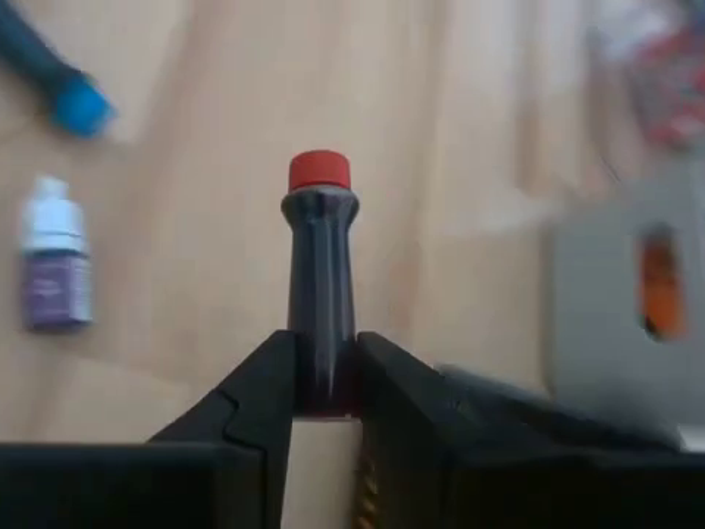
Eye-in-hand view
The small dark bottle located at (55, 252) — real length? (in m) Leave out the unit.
0.052
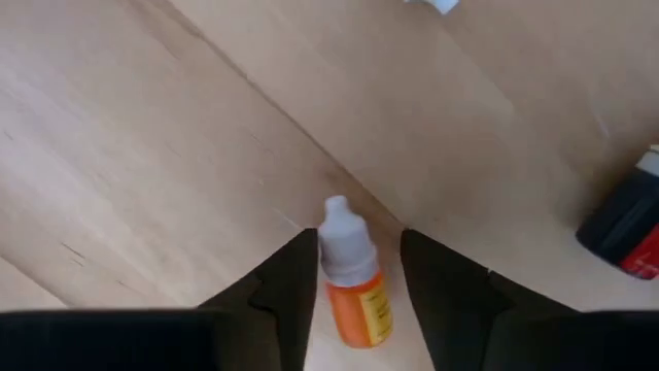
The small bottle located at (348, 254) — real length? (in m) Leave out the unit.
0.049
